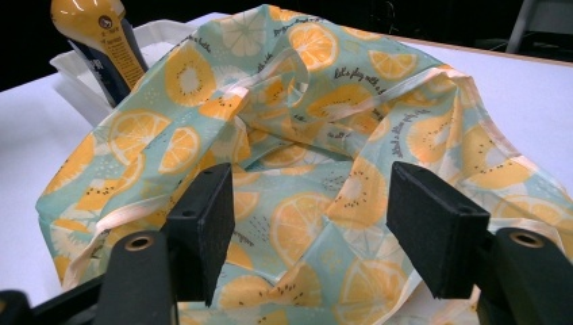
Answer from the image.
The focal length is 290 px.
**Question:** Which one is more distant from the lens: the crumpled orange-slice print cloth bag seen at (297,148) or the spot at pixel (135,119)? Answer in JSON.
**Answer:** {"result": "crumpled orange-slice print cloth bag seen at (297,148)"}

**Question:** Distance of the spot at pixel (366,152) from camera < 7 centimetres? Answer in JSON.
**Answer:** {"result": false}

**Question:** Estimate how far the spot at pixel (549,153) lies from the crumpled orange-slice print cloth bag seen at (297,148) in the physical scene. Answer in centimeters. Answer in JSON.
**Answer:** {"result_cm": 19.6}

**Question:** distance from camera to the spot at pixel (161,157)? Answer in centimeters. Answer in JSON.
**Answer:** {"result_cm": 15.9}

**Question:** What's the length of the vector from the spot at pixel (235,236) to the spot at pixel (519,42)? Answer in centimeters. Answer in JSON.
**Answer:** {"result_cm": 171.1}

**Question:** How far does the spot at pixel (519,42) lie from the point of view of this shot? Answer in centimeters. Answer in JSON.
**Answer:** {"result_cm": 134.3}

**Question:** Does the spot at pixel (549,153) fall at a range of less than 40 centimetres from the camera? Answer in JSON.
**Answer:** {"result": true}

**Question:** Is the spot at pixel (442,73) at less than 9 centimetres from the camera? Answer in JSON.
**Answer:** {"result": false}

